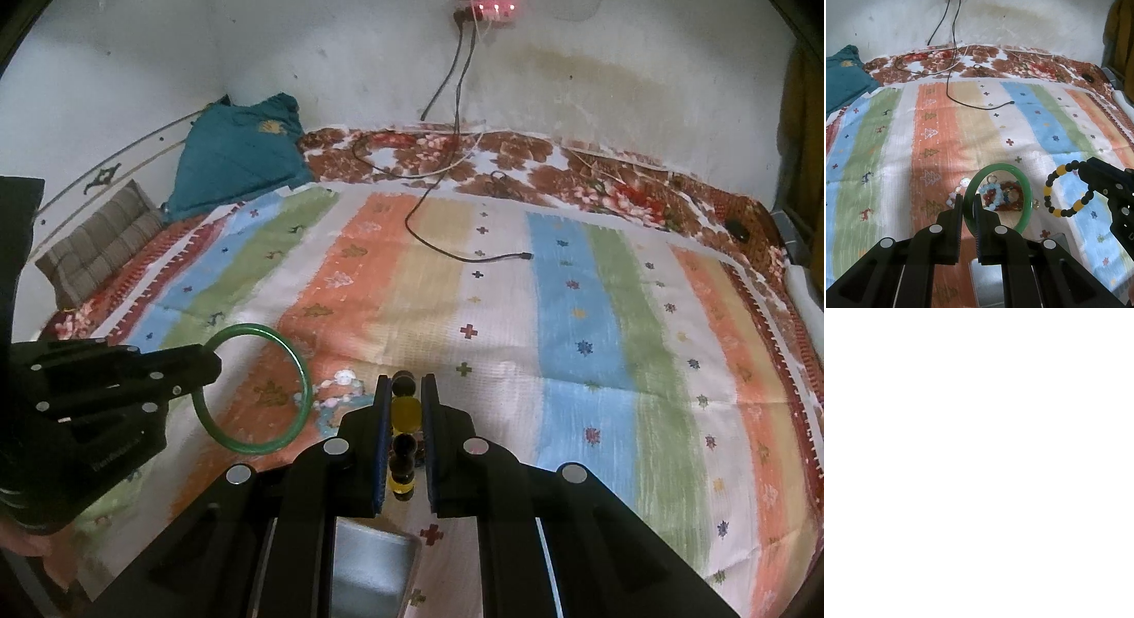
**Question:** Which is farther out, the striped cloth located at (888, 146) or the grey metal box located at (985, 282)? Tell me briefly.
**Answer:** The striped cloth.

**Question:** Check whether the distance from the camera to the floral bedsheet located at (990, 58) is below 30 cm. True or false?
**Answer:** False.

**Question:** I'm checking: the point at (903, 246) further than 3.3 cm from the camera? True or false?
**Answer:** True.

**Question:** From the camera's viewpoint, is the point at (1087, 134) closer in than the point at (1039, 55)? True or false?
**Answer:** True.

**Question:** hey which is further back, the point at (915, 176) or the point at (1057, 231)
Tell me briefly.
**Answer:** The point at (915, 176) is the farther one.

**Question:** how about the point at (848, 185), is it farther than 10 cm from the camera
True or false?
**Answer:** True.

